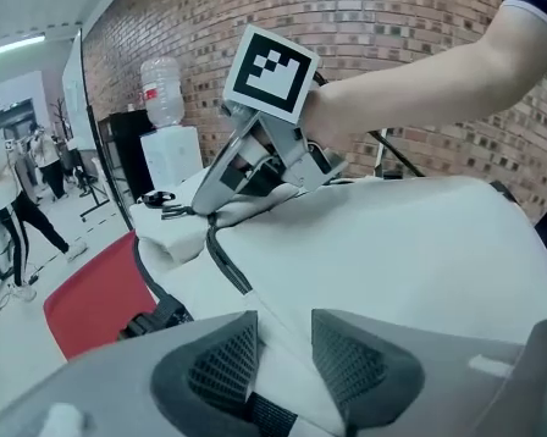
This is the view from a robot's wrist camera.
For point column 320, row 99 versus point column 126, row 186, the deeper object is point column 126, row 186.
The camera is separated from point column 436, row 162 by 72.7 cm.
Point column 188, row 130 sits 109.2 cm from the camera.
